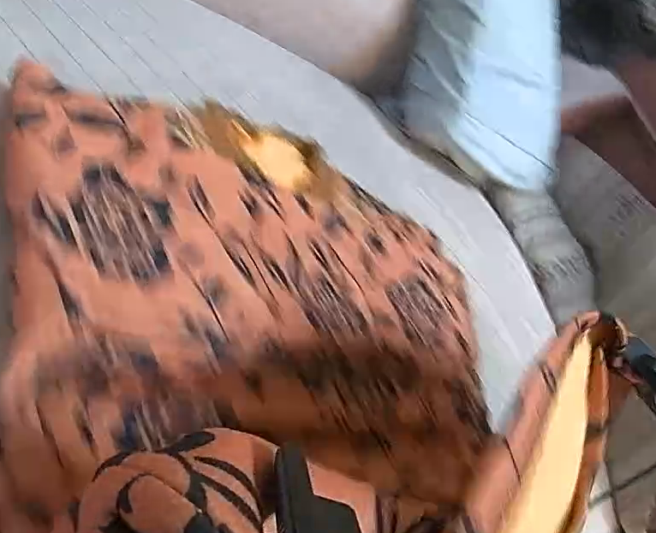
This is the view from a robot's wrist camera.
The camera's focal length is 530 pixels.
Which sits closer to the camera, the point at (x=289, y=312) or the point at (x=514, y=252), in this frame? the point at (x=289, y=312)
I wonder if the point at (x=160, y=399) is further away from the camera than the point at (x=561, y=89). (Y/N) N
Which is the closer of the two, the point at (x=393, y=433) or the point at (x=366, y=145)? The closer one is the point at (x=393, y=433).
